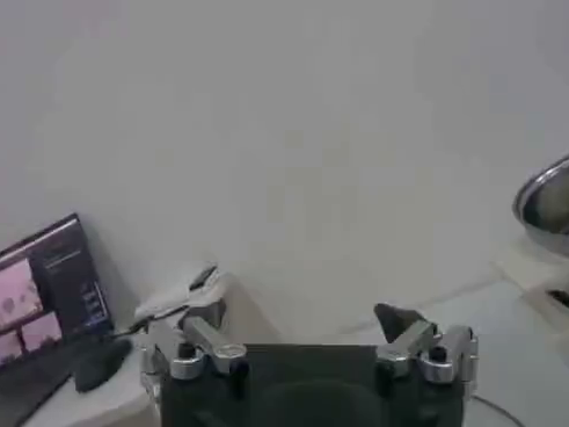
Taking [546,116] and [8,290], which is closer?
[546,116]

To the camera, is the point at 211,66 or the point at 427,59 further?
the point at 211,66

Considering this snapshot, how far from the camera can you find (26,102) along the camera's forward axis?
2.579ft

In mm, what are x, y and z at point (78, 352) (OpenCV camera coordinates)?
(-403, 271, 742)

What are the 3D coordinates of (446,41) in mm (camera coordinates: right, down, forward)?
(251, -266, 590)

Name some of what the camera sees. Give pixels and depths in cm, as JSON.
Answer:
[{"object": "laptop", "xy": [31, 296], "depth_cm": 84.0}]

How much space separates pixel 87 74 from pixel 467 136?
70.5 centimetres

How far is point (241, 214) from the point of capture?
73.1 cm

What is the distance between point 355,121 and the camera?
25.52 inches

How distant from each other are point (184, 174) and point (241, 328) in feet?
1.08

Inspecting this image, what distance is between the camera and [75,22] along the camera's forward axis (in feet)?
2.39

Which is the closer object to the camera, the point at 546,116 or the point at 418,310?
the point at 546,116

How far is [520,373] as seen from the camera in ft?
1.54

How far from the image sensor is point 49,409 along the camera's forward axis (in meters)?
0.55

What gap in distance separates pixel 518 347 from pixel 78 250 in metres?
0.81

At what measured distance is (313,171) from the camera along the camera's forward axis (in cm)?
68.2

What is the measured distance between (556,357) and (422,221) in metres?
0.27

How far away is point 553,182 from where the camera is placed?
0.42m
